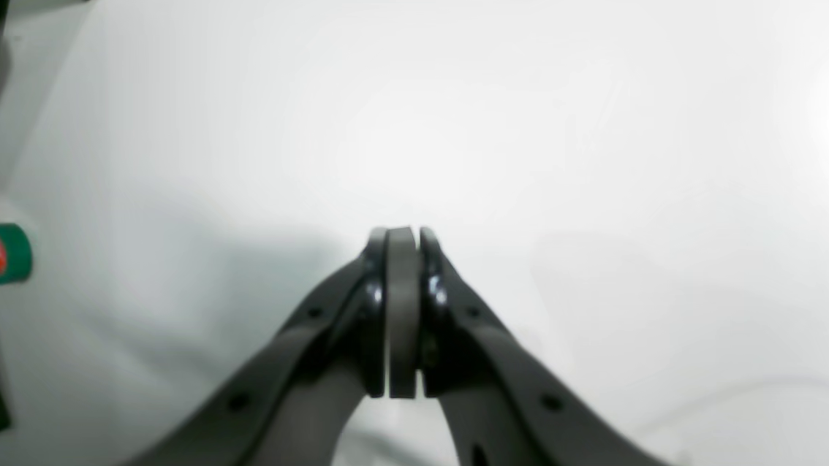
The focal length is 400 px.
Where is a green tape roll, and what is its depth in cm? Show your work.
Location: (4, 245)
Edge pixels: (2, 223), (9, 282)
Size in pixels = √((9 - 2)² + (282 - 223)²) = 59 px
Actual size ≈ 4.5 cm
Depth = focal length · actual size / size in pixels = 400 · 4.5 / 59 = 30.5 cm
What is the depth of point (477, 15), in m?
0.183
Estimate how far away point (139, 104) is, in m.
0.257
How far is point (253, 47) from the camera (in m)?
0.223
